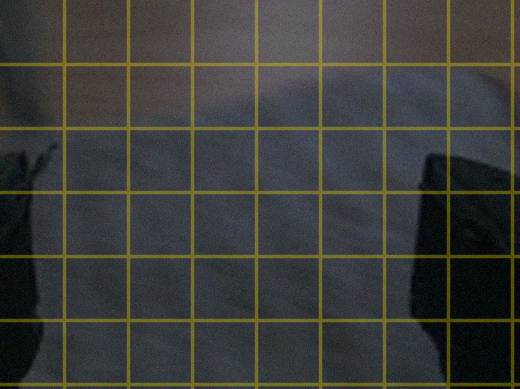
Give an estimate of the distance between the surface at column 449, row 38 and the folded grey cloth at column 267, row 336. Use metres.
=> Close to 0.157 m.
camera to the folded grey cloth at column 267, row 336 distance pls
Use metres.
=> Roughly 0.185 m.
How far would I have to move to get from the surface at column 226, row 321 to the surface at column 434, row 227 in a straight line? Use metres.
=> Just about 0.092 m.
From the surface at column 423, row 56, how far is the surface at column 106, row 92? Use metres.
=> Straight line: 0.113 m.
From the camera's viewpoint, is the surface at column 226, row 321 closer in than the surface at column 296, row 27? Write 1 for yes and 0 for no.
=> 1
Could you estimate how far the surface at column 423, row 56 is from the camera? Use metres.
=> Estimated at 0.287 m.
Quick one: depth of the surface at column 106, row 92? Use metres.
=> Its depth is about 0.255 m.
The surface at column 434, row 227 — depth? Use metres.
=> Its depth is about 0.101 m.
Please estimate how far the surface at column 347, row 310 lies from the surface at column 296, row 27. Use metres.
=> Estimated: 0.135 m.
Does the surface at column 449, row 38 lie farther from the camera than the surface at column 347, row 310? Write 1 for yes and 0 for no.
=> 1
